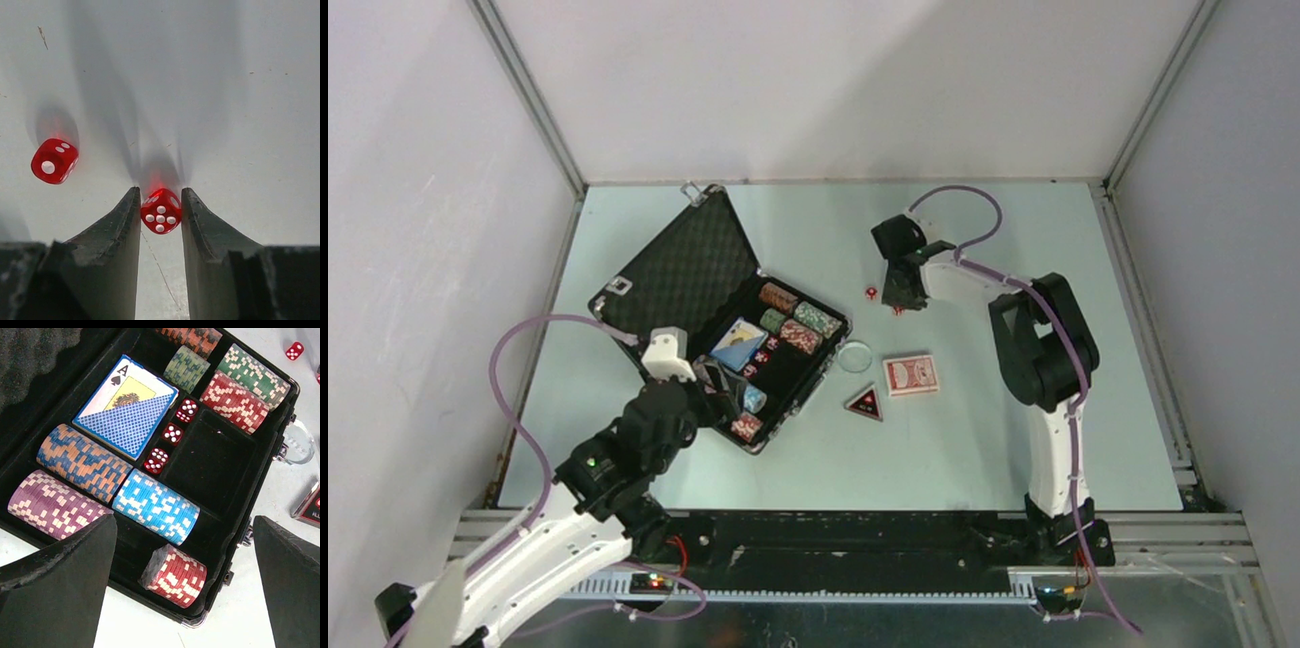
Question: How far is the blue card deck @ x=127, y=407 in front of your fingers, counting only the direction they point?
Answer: 14.9cm

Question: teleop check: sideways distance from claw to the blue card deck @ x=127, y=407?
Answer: 5.3cm left

